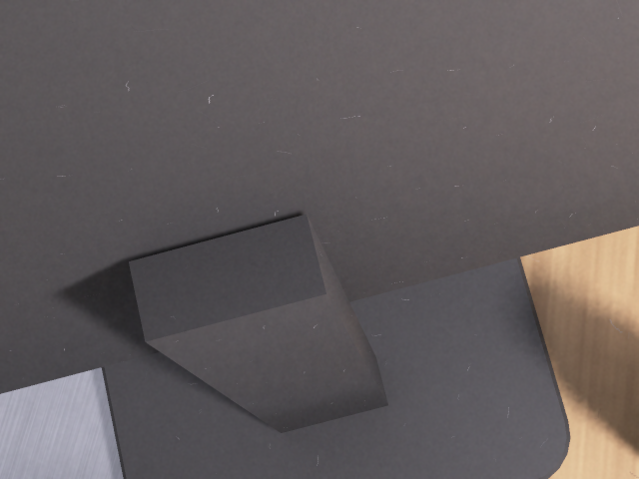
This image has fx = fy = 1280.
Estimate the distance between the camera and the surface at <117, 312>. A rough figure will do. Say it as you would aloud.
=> four hundred forty-three millimetres
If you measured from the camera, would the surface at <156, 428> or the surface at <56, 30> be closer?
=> the surface at <56, 30>
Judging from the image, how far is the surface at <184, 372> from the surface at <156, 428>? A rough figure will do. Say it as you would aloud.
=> thirty-one millimetres
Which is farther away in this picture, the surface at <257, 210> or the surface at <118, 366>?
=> the surface at <118, 366>
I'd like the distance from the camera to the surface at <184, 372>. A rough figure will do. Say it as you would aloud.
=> six hundred forty-nine millimetres
